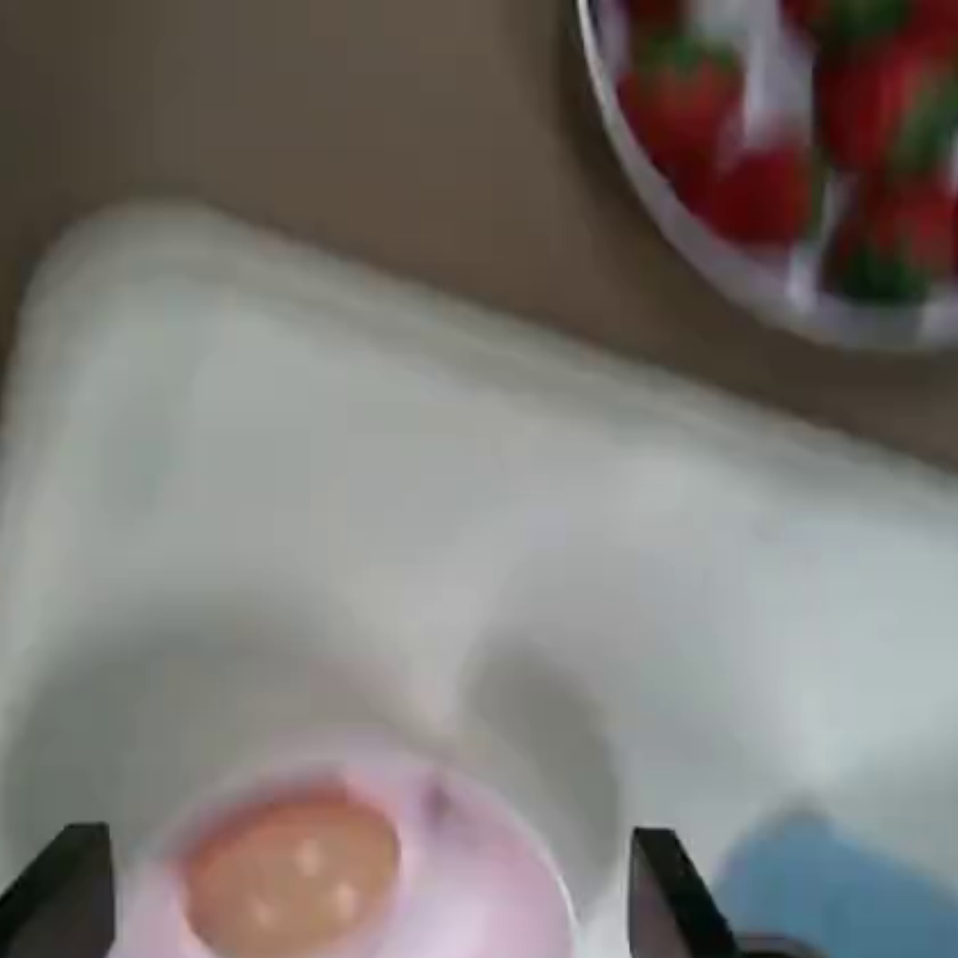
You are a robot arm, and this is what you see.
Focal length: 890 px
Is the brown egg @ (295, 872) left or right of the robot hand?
left
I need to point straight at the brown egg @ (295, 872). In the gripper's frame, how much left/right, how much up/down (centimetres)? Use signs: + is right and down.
(-2.6, 3.8)
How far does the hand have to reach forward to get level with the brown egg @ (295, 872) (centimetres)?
6.5
